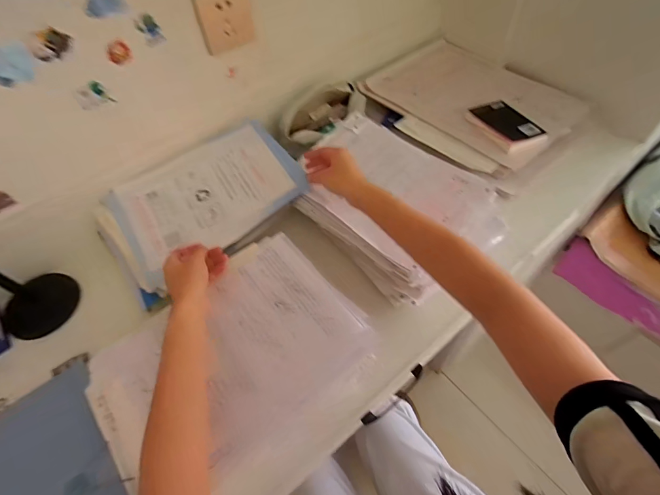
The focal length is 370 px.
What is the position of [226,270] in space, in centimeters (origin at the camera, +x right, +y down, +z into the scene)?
(-14.6, 3.3, 51.9)

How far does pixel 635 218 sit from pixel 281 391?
0.955 m

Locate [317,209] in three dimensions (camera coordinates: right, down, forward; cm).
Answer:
(-1.9, -5.8, 56.7)

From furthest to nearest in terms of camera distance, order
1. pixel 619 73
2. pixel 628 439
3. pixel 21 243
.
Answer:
pixel 619 73, pixel 21 243, pixel 628 439

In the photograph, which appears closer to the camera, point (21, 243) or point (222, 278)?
point (222, 278)

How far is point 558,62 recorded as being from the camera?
30.96 inches

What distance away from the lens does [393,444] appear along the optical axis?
0.646 meters

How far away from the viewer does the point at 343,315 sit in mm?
473

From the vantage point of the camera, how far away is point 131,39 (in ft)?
1.692

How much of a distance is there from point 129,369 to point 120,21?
1.522 feet

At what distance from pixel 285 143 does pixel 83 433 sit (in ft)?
1.806

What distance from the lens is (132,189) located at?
61.1cm

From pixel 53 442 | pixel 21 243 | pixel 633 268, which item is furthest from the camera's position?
pixel 633 268

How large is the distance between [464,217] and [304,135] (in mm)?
334

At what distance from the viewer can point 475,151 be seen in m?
0.654

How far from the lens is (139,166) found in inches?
24.07

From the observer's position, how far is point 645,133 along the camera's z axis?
71.2cm

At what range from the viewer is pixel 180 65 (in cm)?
57.5

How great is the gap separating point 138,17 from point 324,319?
488mm

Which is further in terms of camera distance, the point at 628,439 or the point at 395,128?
the point at 395,128

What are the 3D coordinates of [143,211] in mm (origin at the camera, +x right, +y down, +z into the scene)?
(-306, -59, 598)

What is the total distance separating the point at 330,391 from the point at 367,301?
13.7 cm

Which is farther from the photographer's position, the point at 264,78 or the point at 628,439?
the point at 264,78
